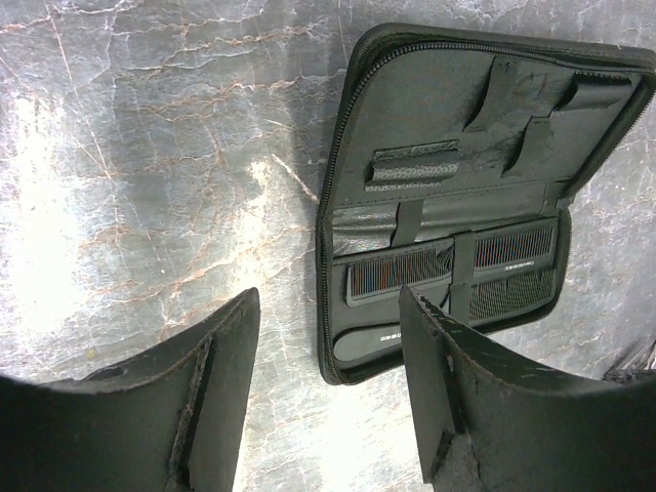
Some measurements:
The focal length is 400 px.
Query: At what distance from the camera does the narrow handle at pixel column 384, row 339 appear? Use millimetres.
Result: It's roughly 267 millimetres from the lens.
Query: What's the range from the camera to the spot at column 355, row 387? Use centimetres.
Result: Estimated at 28.8 centimetres.
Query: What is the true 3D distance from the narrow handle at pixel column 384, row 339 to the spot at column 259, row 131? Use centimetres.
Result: It comes to 15.4 centimetres.
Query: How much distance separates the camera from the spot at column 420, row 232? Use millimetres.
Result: Maybe 256 millimetres.
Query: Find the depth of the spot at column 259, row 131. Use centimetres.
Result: The camera is 19.6 centimetres from the spot at column 259, row 131.
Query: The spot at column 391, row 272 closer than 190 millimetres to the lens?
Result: No.
